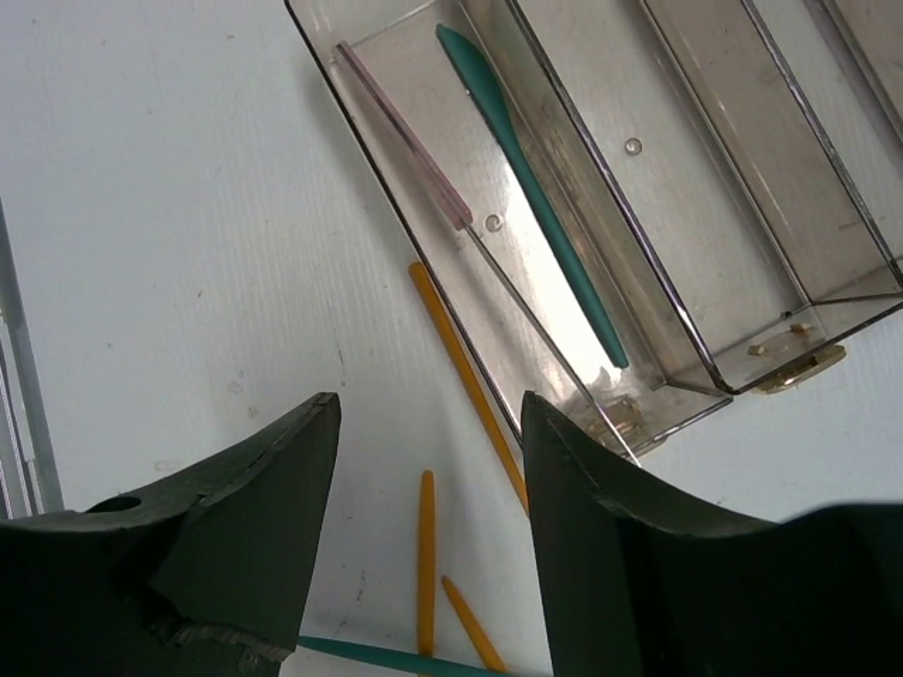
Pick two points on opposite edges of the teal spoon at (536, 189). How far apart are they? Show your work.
Real span ≈ 18.5 cm
Opposite edges: (452, 29), (628, 364)
Span in pixels = √((628 − 452)² + (364 − 29)²) = 378 px
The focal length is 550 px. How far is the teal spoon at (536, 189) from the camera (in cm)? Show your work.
Distance from the camera = focal length × real span ÷ span in pixels = 550 × 18.5 ÷ 378 = 26.9 cm
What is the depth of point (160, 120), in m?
0.278
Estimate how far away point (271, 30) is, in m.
0.276
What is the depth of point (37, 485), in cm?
27.9
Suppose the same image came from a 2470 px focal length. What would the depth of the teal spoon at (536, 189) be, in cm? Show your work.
Distance from the camera = focal length × real span ÷ span in pixels = 2470 × 18.5 ÷ 378 = 120.9 cm
